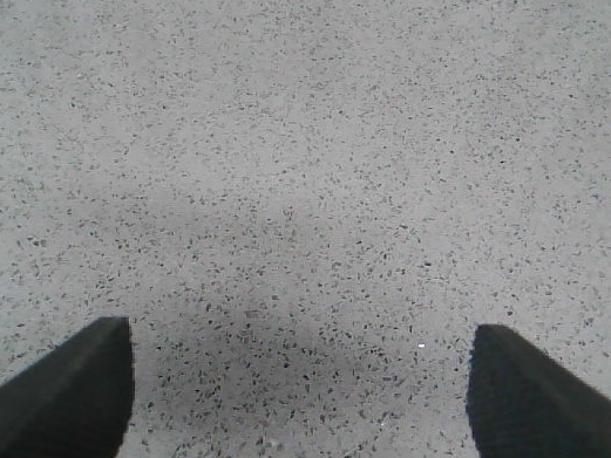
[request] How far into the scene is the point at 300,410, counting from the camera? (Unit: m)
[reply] Approximately 0.259 metres.
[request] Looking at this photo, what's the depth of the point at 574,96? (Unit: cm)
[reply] I'd say 35.5 centimetres.
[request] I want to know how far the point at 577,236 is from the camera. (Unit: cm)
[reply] Somewhere near 30.7 centimetres.
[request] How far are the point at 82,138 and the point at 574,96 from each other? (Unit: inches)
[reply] approx 11.6 inches
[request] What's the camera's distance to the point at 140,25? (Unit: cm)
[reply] 37.6 centimetres or so.
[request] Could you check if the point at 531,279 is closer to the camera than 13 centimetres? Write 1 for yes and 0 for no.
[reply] 0
